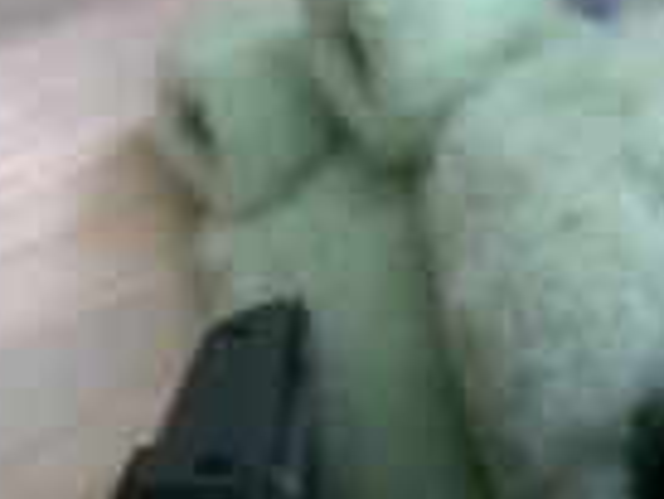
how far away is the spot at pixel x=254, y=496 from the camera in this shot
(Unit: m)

0.067 m

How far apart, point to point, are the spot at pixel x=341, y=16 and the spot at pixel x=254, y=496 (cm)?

4.2 cm

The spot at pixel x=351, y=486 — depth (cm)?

9.3 cm

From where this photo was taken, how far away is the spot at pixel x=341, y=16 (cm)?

9.0 cm

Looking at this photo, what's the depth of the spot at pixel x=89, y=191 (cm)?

11.7 cm

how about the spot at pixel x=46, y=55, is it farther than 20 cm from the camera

no

